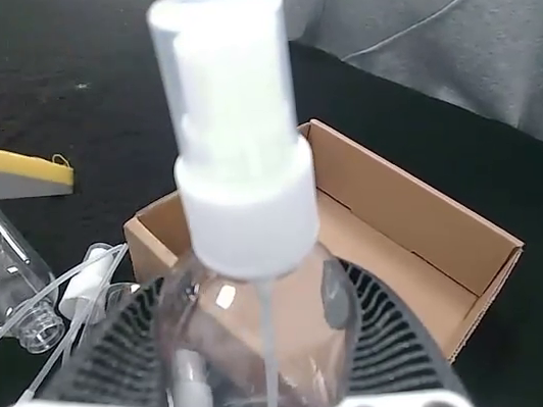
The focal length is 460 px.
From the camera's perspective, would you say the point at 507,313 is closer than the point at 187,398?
No

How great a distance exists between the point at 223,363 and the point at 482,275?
0.218 m

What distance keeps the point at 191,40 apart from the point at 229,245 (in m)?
0.038

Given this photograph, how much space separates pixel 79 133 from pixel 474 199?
0.294 meters

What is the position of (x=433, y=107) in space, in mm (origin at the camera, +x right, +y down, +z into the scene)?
(148, -88, 422)

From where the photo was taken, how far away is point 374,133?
0.385m

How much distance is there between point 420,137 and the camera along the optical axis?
1.268 feet

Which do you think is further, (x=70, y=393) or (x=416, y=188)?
(x=416, y=188)

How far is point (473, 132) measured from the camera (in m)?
0.399

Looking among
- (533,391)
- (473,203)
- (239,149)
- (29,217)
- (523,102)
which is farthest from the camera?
(523,102)

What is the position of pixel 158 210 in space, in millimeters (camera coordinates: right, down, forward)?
(-60, 4, 249)

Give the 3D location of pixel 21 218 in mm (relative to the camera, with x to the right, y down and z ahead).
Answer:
(-153, 9, 287)

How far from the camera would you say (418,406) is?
0.079 meters

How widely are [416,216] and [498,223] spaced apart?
0.078 m

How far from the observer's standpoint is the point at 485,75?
1.318ft

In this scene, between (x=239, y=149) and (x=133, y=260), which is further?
(x=133, y=260)

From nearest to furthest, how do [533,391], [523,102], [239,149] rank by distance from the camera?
[239,149] → [533,391] → [523,102]

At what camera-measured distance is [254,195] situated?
0.083m

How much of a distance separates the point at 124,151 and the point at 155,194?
50 millimetres

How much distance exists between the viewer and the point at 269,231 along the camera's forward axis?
0.288 ft

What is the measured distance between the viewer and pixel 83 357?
0.090 m

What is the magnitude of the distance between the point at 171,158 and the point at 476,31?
0.887 ft

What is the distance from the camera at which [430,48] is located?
412mm
